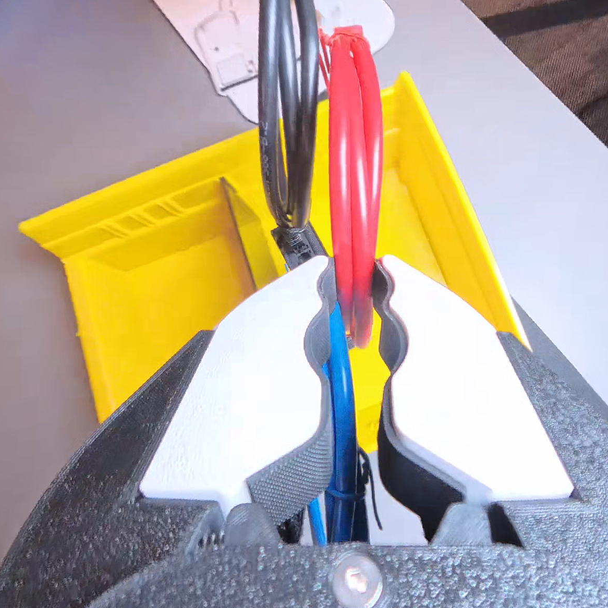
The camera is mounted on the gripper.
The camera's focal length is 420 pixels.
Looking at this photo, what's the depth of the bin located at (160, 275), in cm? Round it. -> approximately 39 centimeters
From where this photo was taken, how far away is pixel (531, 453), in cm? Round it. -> approximately 7 centimeters
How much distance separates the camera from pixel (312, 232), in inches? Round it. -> approximately 7 inches
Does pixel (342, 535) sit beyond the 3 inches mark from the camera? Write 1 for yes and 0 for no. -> 1
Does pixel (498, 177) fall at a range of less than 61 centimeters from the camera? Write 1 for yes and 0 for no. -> 1
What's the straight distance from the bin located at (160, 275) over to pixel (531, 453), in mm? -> approximately 368 millimeters
